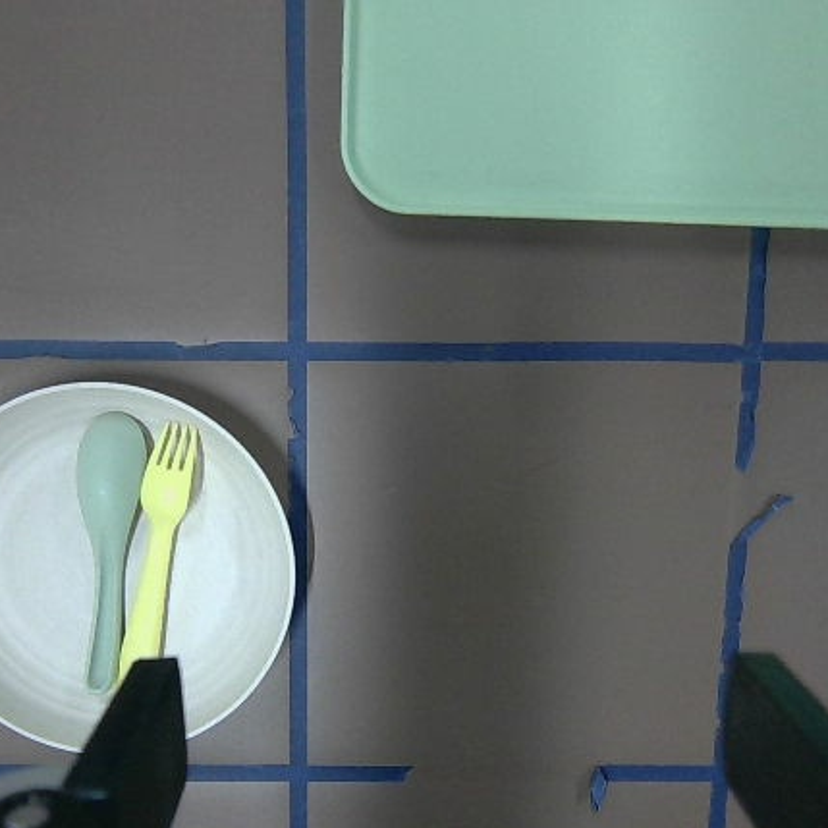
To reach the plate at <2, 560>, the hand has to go left.
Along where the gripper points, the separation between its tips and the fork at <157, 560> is 301 mm.
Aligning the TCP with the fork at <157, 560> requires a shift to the left.
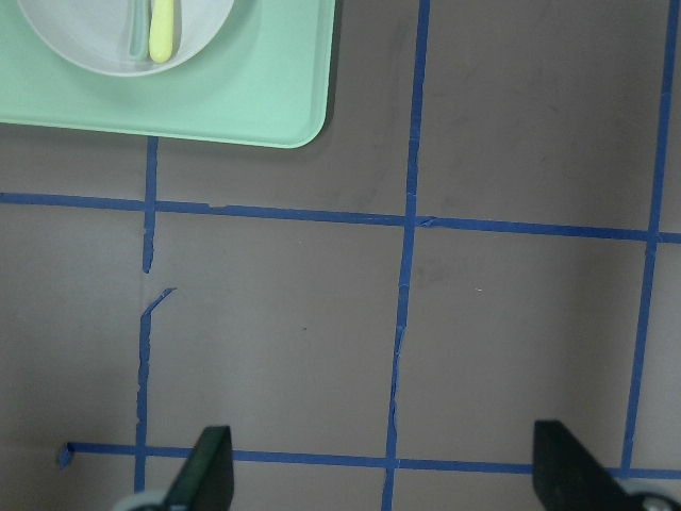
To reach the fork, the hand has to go left.
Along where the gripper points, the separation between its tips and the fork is 305 mm.
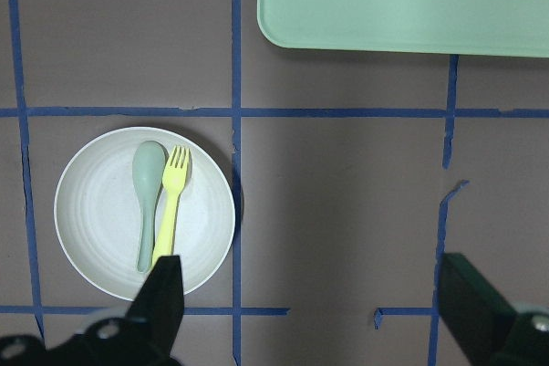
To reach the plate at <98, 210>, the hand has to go left.
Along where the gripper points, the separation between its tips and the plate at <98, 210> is 315 mm.
